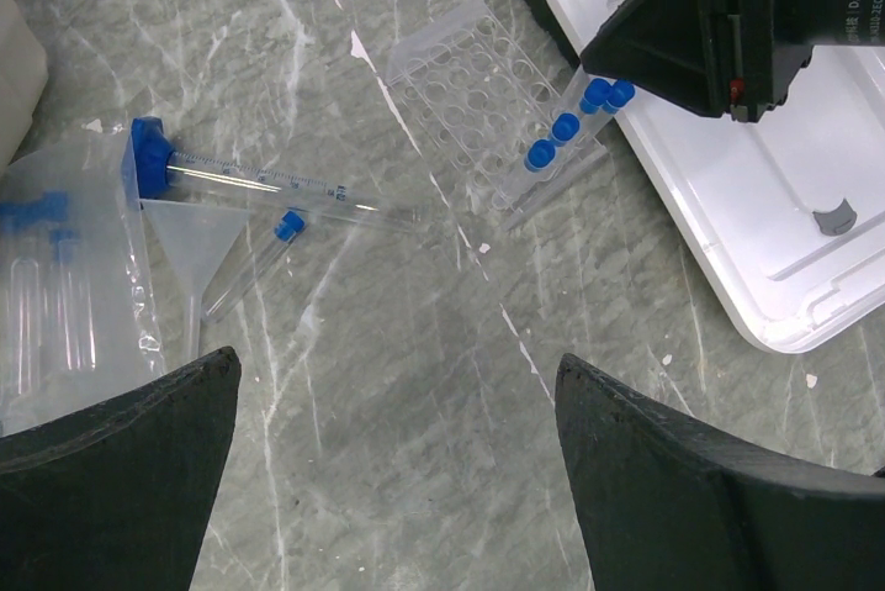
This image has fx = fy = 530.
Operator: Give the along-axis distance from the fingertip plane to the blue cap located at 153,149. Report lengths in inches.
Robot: Close to 6.6 in.
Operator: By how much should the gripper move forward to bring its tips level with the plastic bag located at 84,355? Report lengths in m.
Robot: The plastic bag located at 84,355: 0.085 m.
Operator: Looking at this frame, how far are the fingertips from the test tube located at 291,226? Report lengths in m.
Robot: That's about 0.201 m.
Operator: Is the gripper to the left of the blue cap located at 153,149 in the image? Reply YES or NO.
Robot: NO
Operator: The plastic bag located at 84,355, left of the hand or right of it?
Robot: Pretty sure it's left.
